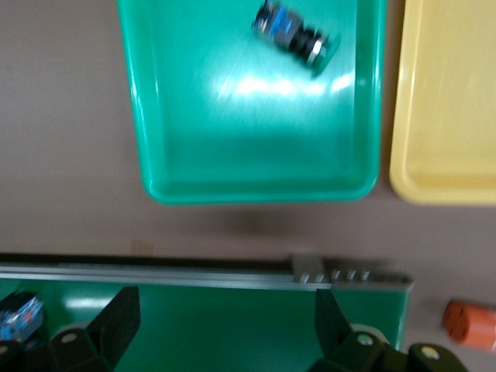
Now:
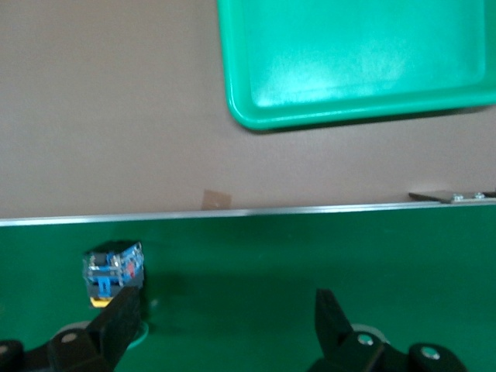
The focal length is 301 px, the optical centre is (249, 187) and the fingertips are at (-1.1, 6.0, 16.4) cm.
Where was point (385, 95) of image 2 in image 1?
[273, 181]
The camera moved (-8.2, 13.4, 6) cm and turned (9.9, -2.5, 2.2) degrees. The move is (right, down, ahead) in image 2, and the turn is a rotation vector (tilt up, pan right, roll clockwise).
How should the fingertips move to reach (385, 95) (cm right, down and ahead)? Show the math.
Match in image 1: (273, 181)
Lens distortion: small
With the camera's turn undone = (273, 181) rotated by (-9.9, 2.5, -2.2) degrees = (287, 232)
Shift in y = 232 - 95 = 137 px
Pixels from centre = 232 - 187 = 45 px
Depth = (focal length · move down - pixels from centre · move ahead) / shift = (301 · 13.4 - 45 · 6) / 137 = (4033.4 - 270) / 137 = 3763.4 / 137 = 27.5 cm
Right of the camera = (x - centre x) · depth / focal length = (385 - 249) · 27.5 / 301 = 12.4 cm
Down from the camera = (y - centre y) · depth / focal length = (95 - 187) · 27.5 / 301 = -8.4 cm
From the fingertips = (right, down, depth) - fingertips = (12.4, -8.4, 27.5) - (-1.1, 6.0, 16.4) = (13.5, -14.4, 11.1) cm
Would closing now pinch that exact spot? no
